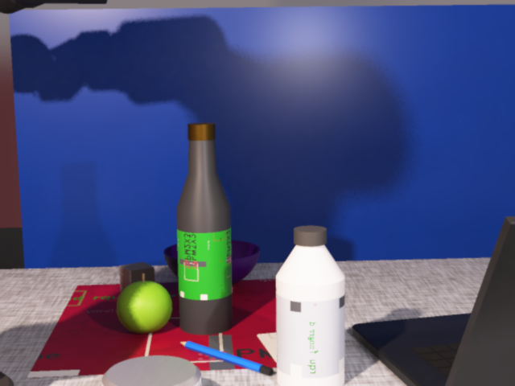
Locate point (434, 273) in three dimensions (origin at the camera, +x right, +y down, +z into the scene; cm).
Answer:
(25.0, 11.3, 113.8)

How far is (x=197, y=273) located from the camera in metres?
0.881

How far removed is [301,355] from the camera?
726mm

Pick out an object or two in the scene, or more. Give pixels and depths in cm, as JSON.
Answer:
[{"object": "pencil", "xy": [228, 358], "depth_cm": 80.5}]

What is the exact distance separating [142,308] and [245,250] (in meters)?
0.288

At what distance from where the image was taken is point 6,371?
79.6 cm

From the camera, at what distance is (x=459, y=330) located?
86.1 cm

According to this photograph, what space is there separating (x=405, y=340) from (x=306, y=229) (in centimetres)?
18.7

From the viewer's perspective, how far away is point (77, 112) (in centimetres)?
135.6

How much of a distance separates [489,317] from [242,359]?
276mm

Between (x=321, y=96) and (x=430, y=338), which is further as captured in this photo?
(x=321, y=96)

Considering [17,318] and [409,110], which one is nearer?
[17,318]

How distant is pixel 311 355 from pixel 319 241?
0.334 feet

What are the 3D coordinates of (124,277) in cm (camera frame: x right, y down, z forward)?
(-17.4, 11.1, 105.3)

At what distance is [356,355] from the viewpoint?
0.826m

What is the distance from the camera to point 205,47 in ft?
4.420

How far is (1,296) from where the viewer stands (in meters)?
1.053

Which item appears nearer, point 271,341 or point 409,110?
point 271,341
